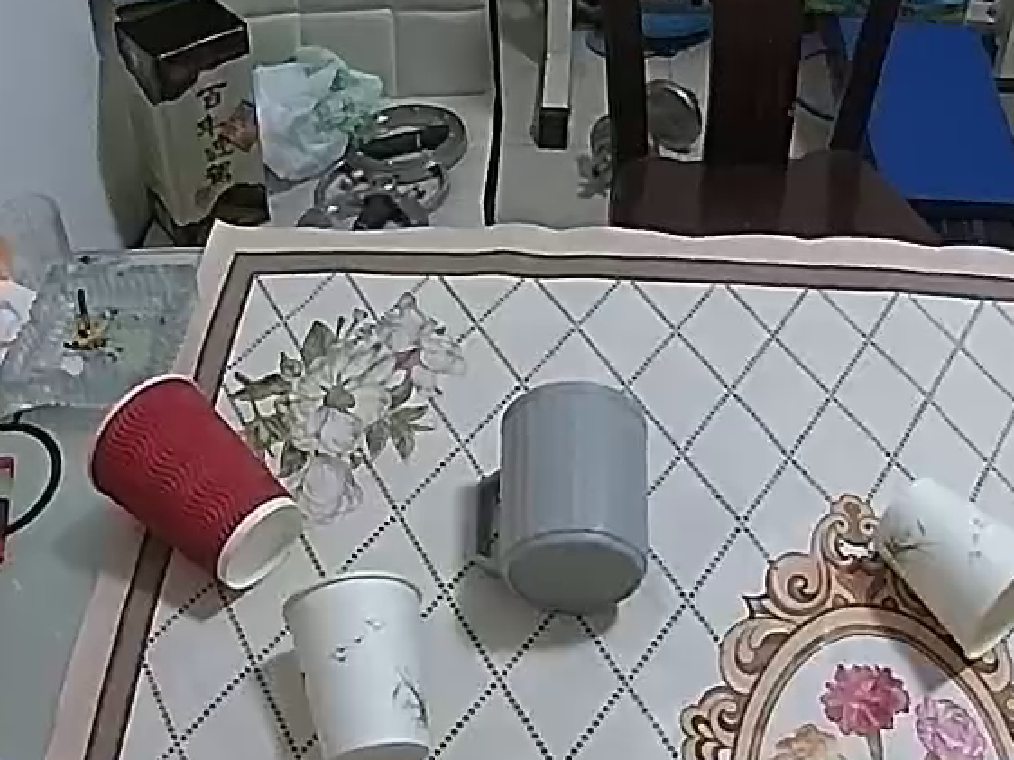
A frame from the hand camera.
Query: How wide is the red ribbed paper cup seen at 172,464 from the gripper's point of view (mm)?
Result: Approximately 74 millimeters.
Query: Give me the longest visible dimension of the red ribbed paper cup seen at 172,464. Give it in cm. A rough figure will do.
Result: Approximately 13 centimeters.
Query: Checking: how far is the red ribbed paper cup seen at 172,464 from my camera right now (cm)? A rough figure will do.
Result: Approximately 61 centimeters.
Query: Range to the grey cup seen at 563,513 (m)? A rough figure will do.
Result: Approximately 0.57 meters.
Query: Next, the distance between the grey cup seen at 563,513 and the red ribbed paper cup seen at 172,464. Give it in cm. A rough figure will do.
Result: Approximately 22 centimeters.
